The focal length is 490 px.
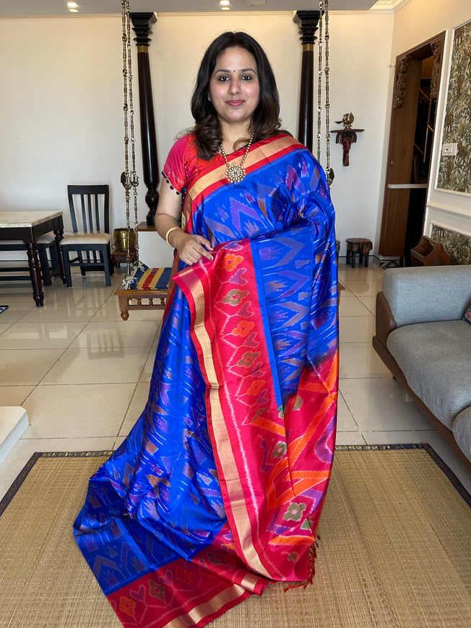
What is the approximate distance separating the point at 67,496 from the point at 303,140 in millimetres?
3984

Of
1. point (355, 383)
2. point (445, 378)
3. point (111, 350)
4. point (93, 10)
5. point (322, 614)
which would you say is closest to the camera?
point (322, 614)

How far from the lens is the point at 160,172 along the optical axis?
199 inches

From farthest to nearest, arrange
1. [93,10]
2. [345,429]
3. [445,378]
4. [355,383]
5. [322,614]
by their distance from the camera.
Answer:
[93,10] > [355,383] > [345,429] > [445,378] > [322,614]

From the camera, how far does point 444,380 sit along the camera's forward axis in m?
1.90

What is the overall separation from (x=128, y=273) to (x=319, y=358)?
1964 mm

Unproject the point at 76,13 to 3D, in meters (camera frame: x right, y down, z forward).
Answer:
(-1.53, -2.90, 4.76)

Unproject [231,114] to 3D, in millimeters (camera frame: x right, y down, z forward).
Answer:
(-11, -565, 1393)

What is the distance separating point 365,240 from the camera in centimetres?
544

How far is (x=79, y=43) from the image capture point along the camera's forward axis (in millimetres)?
4981

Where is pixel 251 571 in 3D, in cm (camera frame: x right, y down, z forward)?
(5, 77, 144)

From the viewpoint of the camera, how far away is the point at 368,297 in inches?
173

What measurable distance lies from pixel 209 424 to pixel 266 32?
4.81 m

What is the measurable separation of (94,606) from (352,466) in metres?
1.10

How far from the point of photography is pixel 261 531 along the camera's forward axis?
57.1 inches

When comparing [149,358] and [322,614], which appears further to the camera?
[149,358]

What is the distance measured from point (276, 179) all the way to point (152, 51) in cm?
439

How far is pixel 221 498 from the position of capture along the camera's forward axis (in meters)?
1.53

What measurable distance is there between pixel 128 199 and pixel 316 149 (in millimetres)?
3174

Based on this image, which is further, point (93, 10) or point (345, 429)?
point (93, 10)

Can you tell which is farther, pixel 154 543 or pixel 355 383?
pixel 355 383

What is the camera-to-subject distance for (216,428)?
1435 mm

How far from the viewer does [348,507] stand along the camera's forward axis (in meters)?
1.75
